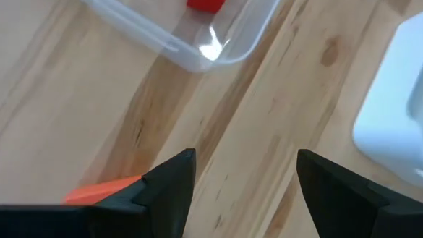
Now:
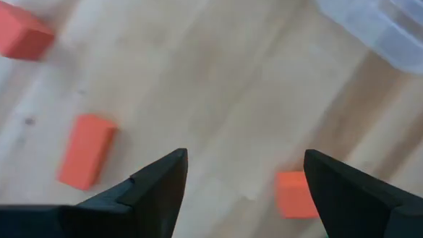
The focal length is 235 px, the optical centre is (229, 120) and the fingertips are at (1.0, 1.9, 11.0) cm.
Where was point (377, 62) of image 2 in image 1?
[168, 67]
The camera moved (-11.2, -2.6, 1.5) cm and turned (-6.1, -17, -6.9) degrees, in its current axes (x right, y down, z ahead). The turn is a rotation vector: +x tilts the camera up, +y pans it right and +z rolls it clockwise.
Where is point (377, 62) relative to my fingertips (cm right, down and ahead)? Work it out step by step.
Match in image 1: (168, 67)
Lens distortion: small
With the camera's turn undone = (168, 67) rotated by (6.1, 17, 6.9) degrees = (246, 39)
Disparity in x = 246 - 377 = -131 px
Pixels from centre = 246 - 229 = 17 px
Depth = (focal length * move right - pixels from centre * move ahead) / disparity = (235 * (-11.2) - 17 * 1.5) / (-131) = (-2632 - 25.5) / (-131) = -2657.5 / (-131) = 20.3 cm
Right of the camera ≈ 13.0 cm
Down from the camera ≈ -5.0 cm
From the fingertips = (right, down, depth) - fingertips = (13.0, -5.0, 20.3) - (1.0, 1.9, 11.0) = (12.0, -6.9, 9.3) cm
Between the fingers? no
